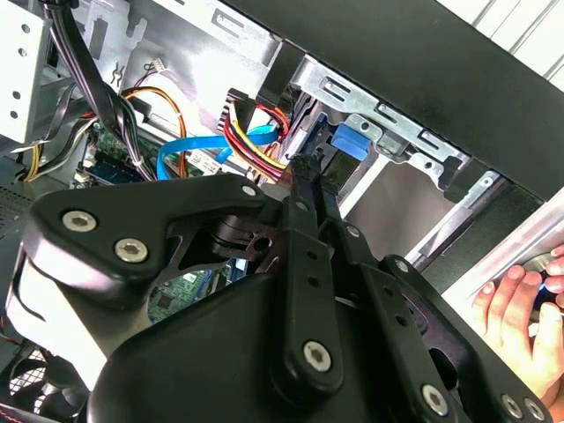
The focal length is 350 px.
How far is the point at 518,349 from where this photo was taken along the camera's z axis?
0.364m

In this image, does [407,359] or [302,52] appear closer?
[407,359]

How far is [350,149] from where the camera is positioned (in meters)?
0.156

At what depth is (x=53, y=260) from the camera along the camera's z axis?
65 millimetres

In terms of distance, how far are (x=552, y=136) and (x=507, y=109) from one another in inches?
0.89

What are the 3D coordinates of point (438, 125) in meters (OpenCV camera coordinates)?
(0.063, -0.033, 0.138)

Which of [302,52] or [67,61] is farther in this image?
[67,61]

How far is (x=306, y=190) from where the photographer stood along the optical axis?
0.453 feet

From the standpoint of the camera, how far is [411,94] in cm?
13.3

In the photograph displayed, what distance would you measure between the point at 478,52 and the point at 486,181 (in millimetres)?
56

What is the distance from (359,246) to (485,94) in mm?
76

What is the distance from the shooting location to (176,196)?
3.61 inches

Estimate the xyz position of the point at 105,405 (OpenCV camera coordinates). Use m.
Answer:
(-0.025, 0.028, 0.050)

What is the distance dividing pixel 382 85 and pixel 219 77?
0.661ft

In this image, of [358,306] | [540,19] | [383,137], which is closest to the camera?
[358,306]

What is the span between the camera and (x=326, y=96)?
0.138 meters

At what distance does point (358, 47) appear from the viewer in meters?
0.126

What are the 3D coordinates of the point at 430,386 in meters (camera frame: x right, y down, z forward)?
(0.029, 0.034, 0.067)

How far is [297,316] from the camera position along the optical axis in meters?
0.069

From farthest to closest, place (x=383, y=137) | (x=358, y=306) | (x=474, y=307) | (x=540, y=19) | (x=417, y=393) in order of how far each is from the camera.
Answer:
(x=474, y=307) → (x=540, y=19) → (x=383, y=137) → (x=358, y=306) → (x=417, y=393)

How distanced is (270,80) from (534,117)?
103 millimetres

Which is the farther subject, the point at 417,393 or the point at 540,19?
the point at 540,19
